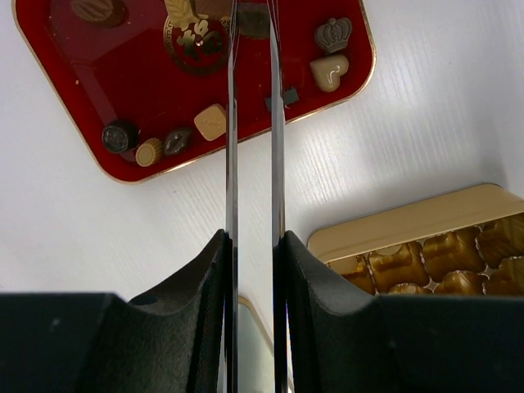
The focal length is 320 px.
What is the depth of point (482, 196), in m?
0.259
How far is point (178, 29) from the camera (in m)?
0.248
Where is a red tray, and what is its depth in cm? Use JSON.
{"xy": [117, 73], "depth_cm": 26.4}
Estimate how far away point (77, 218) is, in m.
0.316
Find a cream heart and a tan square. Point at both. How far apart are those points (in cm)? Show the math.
Cream heart: at (328, 69), depth ≈ 24.1 cm
Tan square: at (210, 122), depth ≈ 26.0 cm
Gap in the image plane ≈ 9.9 cm
Depth gap = 26.0 - 24.1 = 1.9 cm
Total distance = √(gap in the image plane² + depth gap²) = √(9.9² + 1.9²) = 10.1 cm
